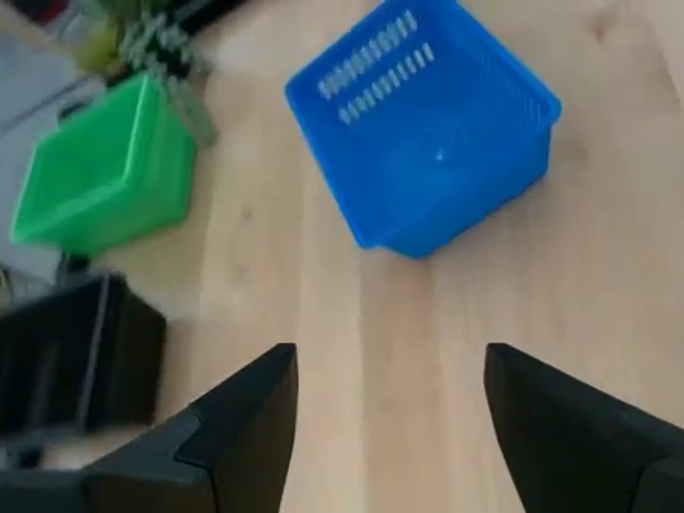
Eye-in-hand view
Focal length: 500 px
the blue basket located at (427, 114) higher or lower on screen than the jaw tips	Higher.
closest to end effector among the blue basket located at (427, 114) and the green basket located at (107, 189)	The blue basket.
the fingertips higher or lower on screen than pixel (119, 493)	Higher.
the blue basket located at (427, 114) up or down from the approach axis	Up.
